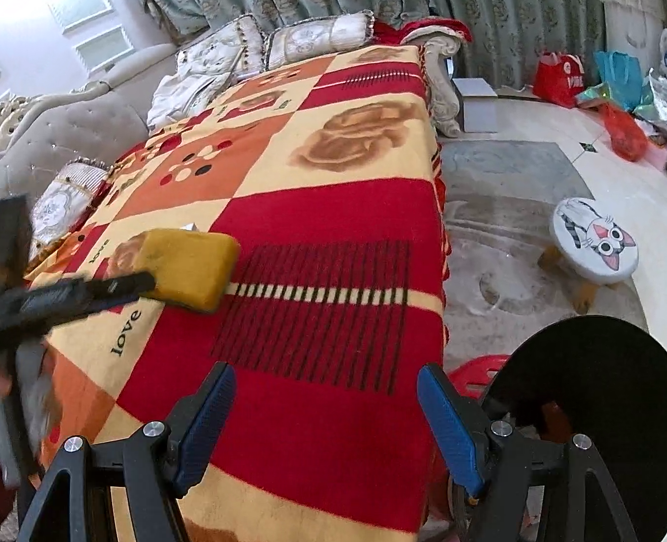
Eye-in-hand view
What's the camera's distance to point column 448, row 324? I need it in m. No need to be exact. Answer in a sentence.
The camera sees point column 448, row 324 at a depth of 0.69 meters.
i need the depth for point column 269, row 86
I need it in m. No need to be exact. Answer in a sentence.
From where the picture was taken, point column 269, row 86 is about 0.74 meters away.
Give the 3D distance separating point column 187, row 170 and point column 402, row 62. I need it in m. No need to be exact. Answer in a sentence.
The distance from point column 187, row 170 to point column 402, row 62 is 0.55 meters.
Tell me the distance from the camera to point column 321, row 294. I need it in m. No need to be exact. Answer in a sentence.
By my estimate, point column 321, row 294 is 0.22 meters from the camera.
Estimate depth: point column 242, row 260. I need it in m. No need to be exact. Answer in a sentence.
From where the picture was taken, point column 242, row 260 is about 0.27 meters away.
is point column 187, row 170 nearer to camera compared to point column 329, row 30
yep
